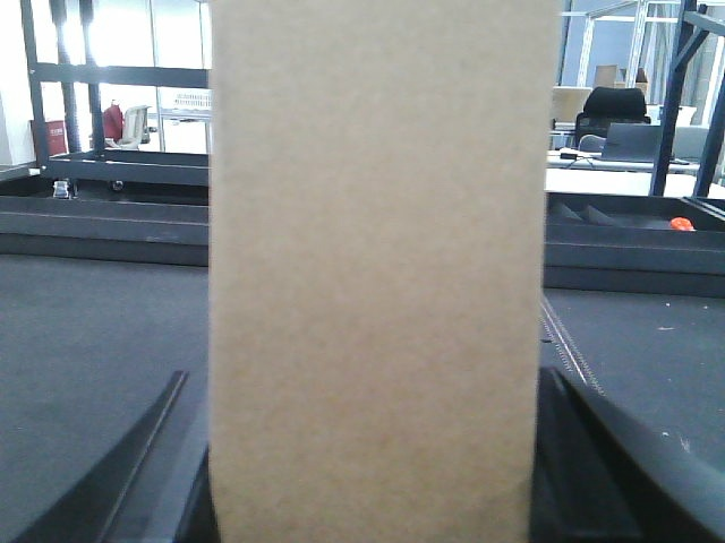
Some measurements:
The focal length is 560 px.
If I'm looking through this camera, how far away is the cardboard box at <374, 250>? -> about 8.5 centimetres
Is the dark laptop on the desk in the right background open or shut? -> Open
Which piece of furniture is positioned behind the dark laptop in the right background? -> A black office chair
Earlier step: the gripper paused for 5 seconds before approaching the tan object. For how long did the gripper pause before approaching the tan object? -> The gripper paused for 5 seconds.
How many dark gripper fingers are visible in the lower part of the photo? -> Two
